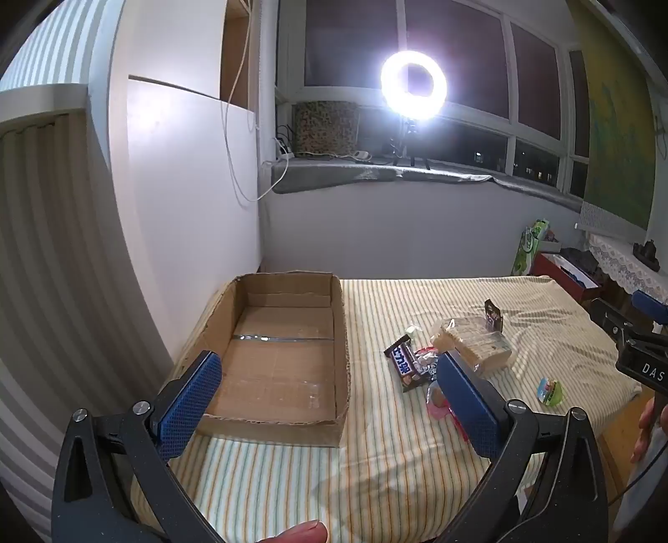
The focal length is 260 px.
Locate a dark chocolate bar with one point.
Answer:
[403, 368]

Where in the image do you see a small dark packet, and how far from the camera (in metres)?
(494, 315), 0.313 metres

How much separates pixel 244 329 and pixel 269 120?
2.745 feet

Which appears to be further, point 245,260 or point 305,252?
point 305,252

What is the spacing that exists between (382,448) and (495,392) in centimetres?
19.3

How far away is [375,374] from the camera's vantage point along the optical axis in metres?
0.30

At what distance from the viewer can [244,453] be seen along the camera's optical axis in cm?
20.2

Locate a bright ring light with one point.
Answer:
(413, 86)

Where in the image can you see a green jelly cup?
(551, 391)

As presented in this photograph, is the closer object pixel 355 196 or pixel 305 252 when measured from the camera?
pixel 355 196

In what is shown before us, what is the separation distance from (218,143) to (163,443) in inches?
21.57

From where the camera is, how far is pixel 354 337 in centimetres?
36.5

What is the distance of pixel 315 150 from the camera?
1324 mm

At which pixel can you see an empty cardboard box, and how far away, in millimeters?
[288, 359], 320 millimeters

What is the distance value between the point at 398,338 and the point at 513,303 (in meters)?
0.28

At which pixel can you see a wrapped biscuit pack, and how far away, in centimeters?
[476, 338], 27.2 centimeters

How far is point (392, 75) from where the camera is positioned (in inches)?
25.95

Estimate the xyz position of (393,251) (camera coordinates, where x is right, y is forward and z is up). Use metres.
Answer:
(0.240, 0.926, 0.097)

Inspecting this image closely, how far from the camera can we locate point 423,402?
0.26m

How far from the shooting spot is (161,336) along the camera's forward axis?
27.4 centimetres

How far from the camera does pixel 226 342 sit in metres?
0.33

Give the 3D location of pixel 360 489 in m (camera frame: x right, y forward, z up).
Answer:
(0.028, 0.173, -0.191)

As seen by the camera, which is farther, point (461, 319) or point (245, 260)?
point (245, 260)
